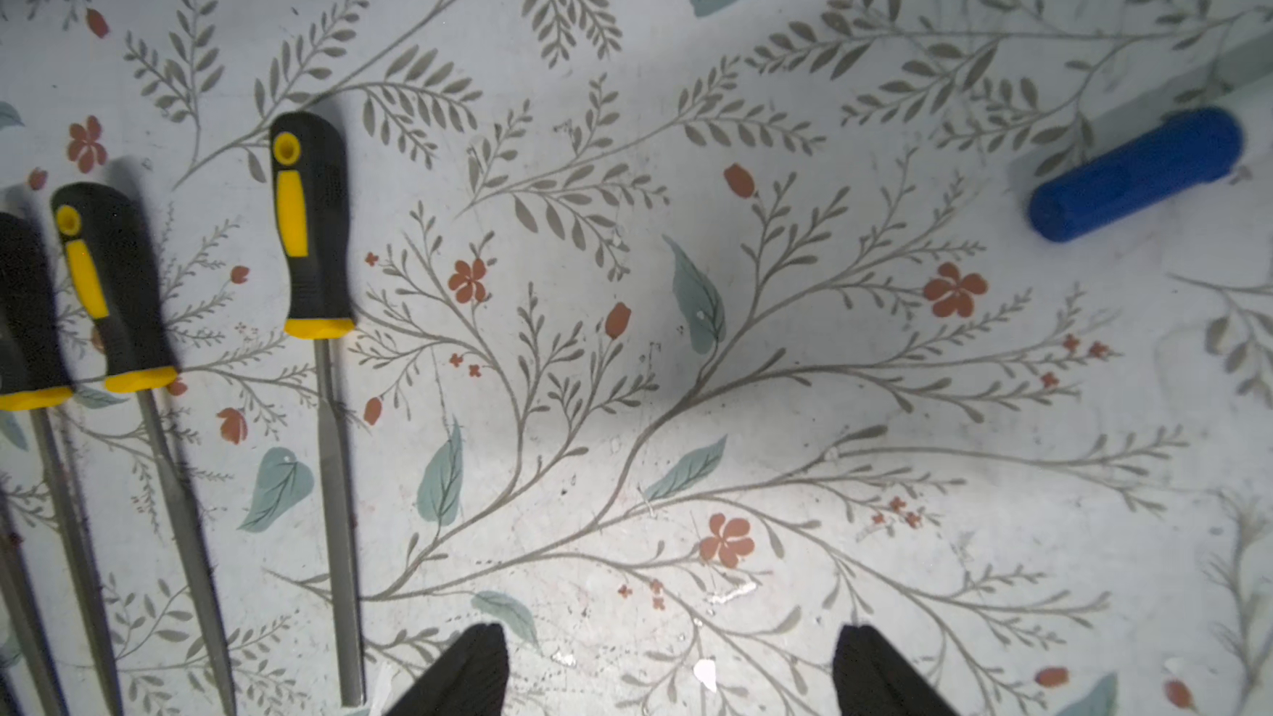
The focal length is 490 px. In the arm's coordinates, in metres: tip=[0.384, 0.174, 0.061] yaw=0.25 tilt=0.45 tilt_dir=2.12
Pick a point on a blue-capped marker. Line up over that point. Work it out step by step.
Blue-capped marker: at (1201, 143)
Going straight down, the gripper lands at: (703, 544)
Error right in the picture ~ 0.115 m
Error up in the picture ~ 0.100 m
Picture right, in the arm's axes = (cos(yaw), sin(yaw)) = (cos(0.25), sin(0.25)) = (0.969, 0.247)
Picture up, in the arm's axes = (-sin(yaw), cos(yaw)) = (-0.247, 0.969)
Move = error right * picture right + error up * picture up = 0.115 * (0.969, 0.247) + 0.100 * (-0.247, 0.969) = (0.087, 0.125) m
Goal = tip + move = (0.384, 0.174) + (0.087, 0.125) = (0.471, 0.299) m
Distance to move = sqrt(0.087**2 + 0.125**2) = 0.152 m
Lined up before moving (within 0.02 m)? 0.152 >= 0.02, so no
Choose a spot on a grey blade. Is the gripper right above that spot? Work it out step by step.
Grey blade: at (181, 505)
Going straight down, the gripper lands at: (703, 544)
Error right in the picture ~ -0.181 m
Error up in the picture ~ 0.004 m
Picture right, in the arm's axes = (cos(yaw), sin(yaw)) = (cos(0.25), sin(0.25)) = (0.969, 0.247)
Picture up, in the arm's axes = (-sin(yaw), cos(yaw)) = (-0.247, 0.969)
Move = error right * picture right + error up * picture up = -0.181 * (0.969, 0.247) + 0.004 * (-0.247, 0.969) = (-0.176, -0.041) m
Goal = tip + move = (0.384, 0.174) + (-0.176, -0.041) = (0.208, 0.133) m
Distance to move = sqrt((-0.176)**2 + (-0.041)**2) = 0.181 m
Lined up (within 0.02 m)? 0.181 >= 0.02, so no
